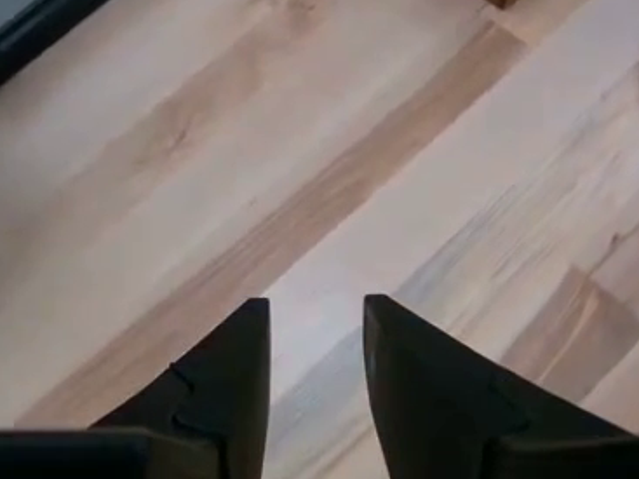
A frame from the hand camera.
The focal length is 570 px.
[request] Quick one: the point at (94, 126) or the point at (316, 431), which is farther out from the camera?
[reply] The point at (94, 126).
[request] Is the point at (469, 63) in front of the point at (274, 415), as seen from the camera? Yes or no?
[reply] No.
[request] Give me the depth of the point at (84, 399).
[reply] Around 27.0 centimetres.
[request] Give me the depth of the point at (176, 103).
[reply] Around 32.7 centimetres.
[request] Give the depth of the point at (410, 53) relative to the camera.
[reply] Around 32.3 centimetres.
